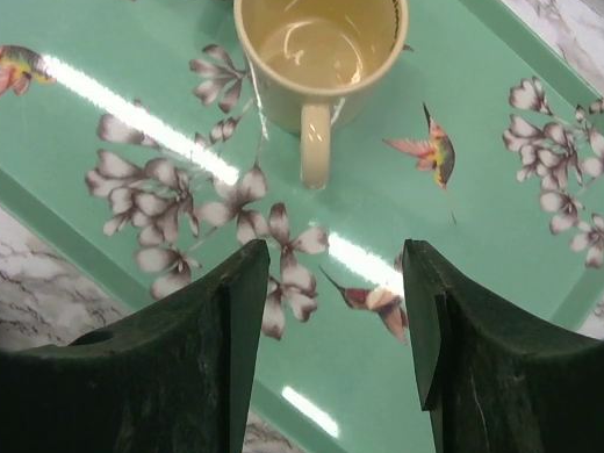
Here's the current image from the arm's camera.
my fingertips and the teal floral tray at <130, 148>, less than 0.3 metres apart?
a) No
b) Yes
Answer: b
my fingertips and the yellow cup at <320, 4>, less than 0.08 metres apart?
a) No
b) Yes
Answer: a
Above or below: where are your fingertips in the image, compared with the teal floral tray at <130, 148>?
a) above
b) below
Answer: b
